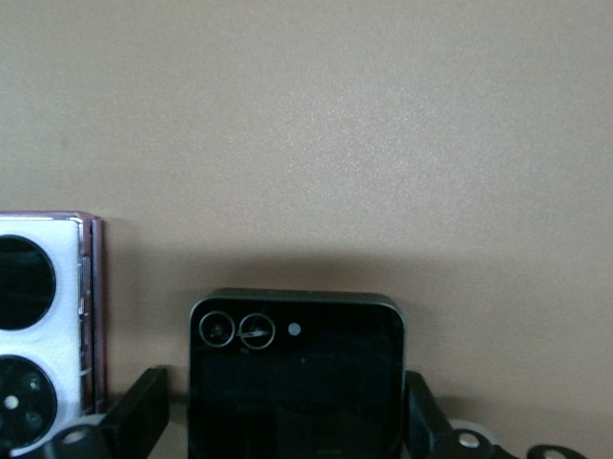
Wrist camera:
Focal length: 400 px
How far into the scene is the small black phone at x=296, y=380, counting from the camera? about 13.1 cm
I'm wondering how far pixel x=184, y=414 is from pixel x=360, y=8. about 16.1 cm
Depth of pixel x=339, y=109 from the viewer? about 14.2 cm
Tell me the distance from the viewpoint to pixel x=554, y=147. about 13.8 cm
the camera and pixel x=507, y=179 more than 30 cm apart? no
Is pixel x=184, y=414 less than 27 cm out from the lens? yes
